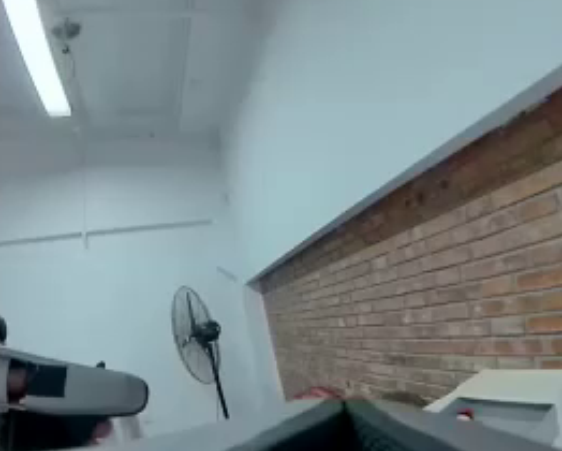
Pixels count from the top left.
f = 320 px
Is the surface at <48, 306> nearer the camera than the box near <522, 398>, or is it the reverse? Of the two, the surface at <48, 306> and the box near <522, 398>, the one nearest the camera is the box near <522, 398>.
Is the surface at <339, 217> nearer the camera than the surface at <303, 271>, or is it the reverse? Of the two, the surface at <339, 217> and the surface at <303, 271>, the one nearest the camera is the surface at <339, 217>.
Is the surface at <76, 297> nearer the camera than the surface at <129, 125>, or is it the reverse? Of the two, the surface at <76, 297> and the surface at <129, 125>, the one nearest the camera is the surface at <76, 297>.
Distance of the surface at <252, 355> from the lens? The depth of the surface at <252, 355> is 302 cm.
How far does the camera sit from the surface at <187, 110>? The depth of the surface at <187, 110> is 328 cm.
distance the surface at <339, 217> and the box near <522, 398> distance from the surface at <339, 217> to the box near <522, 398> is roughly 98 cm
